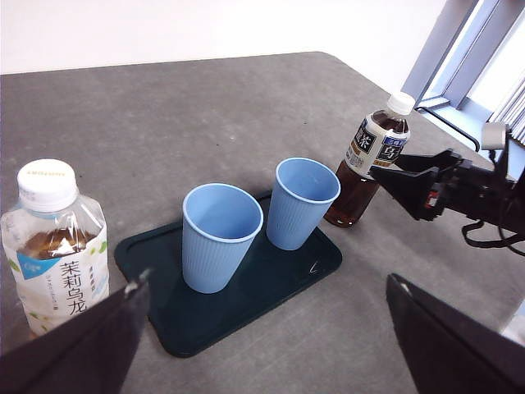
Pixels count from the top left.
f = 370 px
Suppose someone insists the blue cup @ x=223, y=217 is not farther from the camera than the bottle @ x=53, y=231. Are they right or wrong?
wrong
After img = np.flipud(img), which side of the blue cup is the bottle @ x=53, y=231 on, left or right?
left
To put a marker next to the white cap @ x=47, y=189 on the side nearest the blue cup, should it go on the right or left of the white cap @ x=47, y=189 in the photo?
right
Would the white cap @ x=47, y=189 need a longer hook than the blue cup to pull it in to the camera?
no
